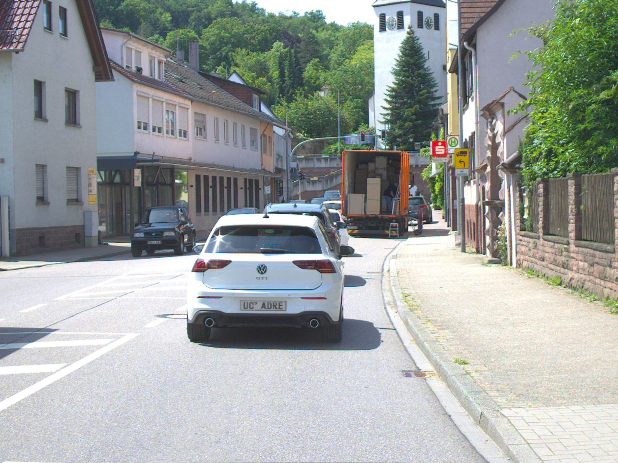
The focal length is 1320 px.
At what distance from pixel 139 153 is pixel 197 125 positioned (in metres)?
8.93

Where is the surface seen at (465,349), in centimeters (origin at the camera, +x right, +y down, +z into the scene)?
(161, 120, 1358)

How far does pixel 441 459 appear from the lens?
8015 millimetres

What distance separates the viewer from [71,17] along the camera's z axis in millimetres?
48299

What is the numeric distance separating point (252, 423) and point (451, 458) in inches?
68.1

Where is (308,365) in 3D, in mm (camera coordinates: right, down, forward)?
(-7, 1295, 12807)

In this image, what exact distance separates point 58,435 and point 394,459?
228cm

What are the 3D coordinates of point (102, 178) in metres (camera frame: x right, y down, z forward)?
(-8.06, -2.05, 51.70)

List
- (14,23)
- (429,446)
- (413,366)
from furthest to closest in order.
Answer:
(14,23), (413,366), (429,446)

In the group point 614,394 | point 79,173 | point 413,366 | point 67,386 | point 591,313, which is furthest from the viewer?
point 79,173

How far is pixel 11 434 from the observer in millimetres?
8797

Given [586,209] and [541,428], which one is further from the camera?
[586,209]

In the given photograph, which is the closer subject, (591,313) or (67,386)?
(67,386)

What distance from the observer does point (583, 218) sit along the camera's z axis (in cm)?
2105

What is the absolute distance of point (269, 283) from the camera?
14.2 m

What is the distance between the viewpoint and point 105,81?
5222 cm

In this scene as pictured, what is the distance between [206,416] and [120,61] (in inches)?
1736

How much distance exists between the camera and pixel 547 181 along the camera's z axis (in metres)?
26.6

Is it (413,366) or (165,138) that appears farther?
(165,138)

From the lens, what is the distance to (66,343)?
14.6 meters

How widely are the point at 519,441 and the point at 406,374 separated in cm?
396

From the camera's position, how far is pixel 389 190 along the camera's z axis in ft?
194

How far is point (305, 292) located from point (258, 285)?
1.69 ft
